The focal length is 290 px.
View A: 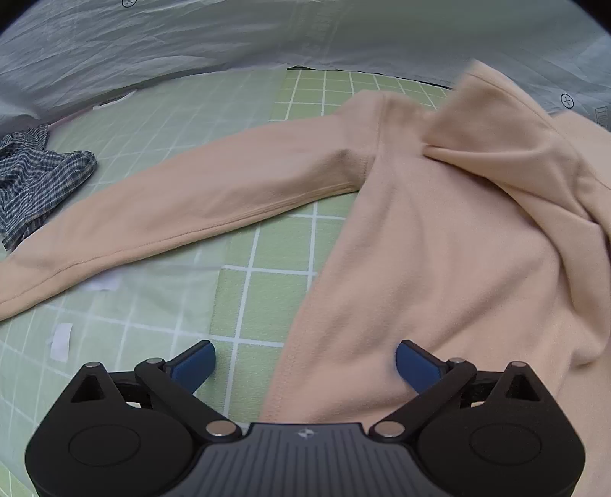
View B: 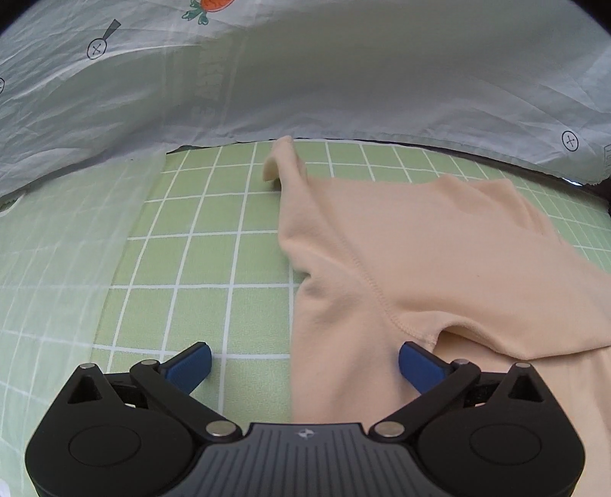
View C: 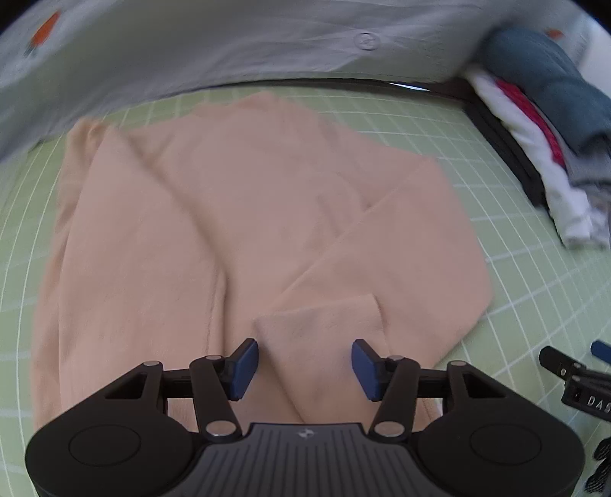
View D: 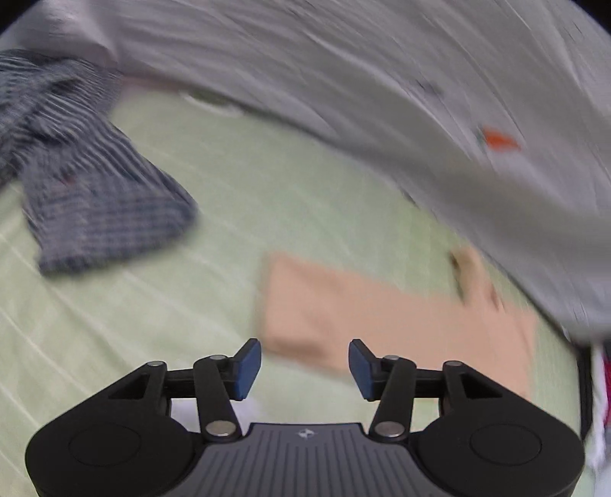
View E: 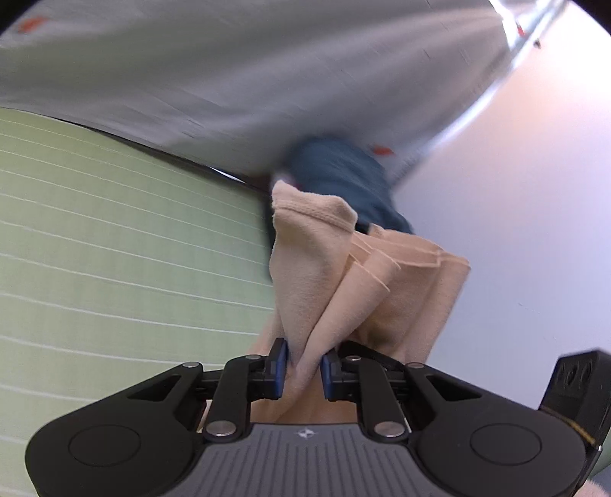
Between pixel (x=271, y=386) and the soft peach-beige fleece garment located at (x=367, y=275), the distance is five centimetres.
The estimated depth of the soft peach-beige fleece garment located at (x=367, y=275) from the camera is ten centimetres.
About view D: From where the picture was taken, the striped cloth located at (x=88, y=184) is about nineteen centimetres away.
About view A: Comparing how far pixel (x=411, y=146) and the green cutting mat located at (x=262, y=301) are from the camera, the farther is pixel (x=411, y=146).
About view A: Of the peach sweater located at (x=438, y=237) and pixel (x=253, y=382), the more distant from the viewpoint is the peach sweater located at (x=438, y=237).
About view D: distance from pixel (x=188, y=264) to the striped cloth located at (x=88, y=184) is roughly thirteen centimetres
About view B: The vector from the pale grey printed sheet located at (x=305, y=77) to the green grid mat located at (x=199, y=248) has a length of twenty centimetres.
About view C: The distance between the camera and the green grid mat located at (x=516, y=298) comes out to twenty-two centimetres.
